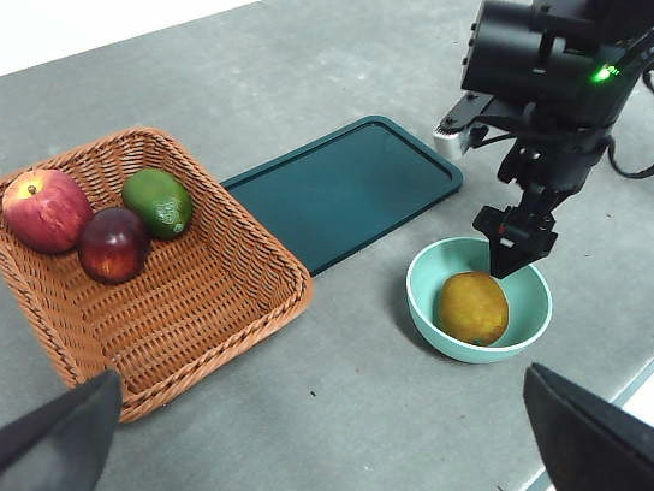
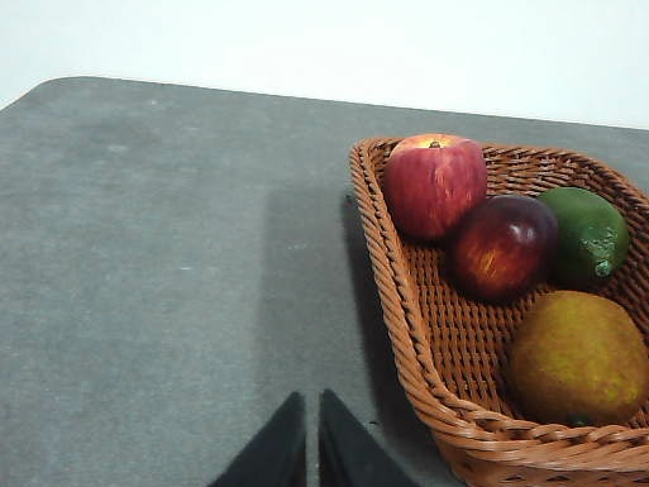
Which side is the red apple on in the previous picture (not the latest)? Left
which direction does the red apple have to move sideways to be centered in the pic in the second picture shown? Left
